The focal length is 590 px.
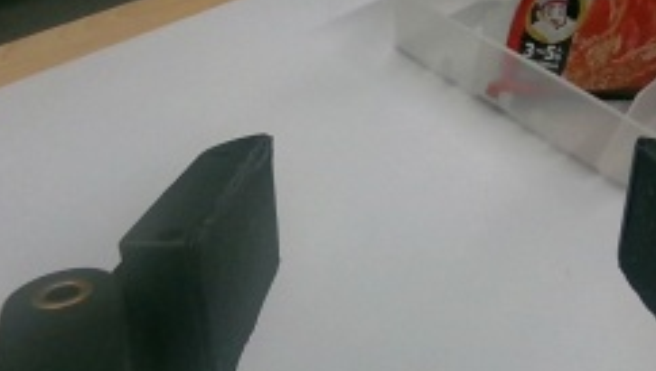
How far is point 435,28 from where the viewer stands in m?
0.388

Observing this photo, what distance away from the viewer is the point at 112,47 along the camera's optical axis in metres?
0.433

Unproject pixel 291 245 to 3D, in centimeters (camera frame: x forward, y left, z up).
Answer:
(31.0, 1.8, -3.1)

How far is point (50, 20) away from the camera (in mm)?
1700

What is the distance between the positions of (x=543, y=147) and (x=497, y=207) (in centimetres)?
6.7

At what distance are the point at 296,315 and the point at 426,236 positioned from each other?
0.270 ft

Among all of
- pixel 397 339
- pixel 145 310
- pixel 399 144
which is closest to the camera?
pixel 145 310

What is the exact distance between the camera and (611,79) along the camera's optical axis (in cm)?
37.8

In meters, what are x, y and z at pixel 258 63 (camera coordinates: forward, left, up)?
(0.425, 0.047, 0.085)

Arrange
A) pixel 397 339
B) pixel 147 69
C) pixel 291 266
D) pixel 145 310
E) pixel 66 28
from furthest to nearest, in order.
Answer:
pixel 66 28
pixel 147 69
pixel 291 266
pixel 397 339
pixel 145 310

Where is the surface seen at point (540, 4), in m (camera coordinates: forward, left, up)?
(0.349, -0.131, 0.112)

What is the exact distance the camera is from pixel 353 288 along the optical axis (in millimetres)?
292

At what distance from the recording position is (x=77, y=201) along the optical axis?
1.087 ft

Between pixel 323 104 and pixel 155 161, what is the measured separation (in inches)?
4.35

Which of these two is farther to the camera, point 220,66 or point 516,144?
point 220,66

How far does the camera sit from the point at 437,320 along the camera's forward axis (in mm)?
278

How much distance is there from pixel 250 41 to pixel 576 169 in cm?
24.7

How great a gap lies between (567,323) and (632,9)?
0.207 metres

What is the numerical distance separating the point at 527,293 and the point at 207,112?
0.225 meters

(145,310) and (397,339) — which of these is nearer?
(145,310)

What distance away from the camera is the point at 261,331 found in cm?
27.5

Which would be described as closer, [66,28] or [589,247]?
[589,247]

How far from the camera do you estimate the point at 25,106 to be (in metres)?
0.387
